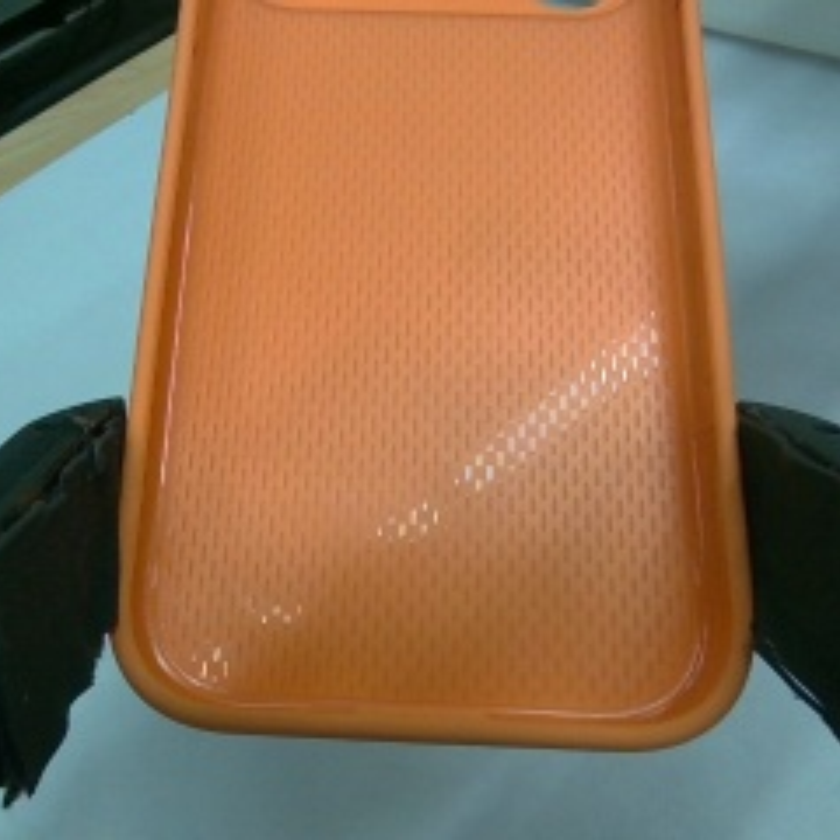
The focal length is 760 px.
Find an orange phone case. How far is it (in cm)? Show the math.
Location: (432, 519)
Edge pixels: (138, 374), (729, 374)
Apparent span = 729 - 138 = 591 px
Actual span ≈ 7.1 cm
Distance = focal length · actual span / apparent span = 760 · 7.1 / 591 = 9.1 cm
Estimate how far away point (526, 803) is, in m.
0.166
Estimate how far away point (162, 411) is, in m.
0.096
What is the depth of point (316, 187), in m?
0.105
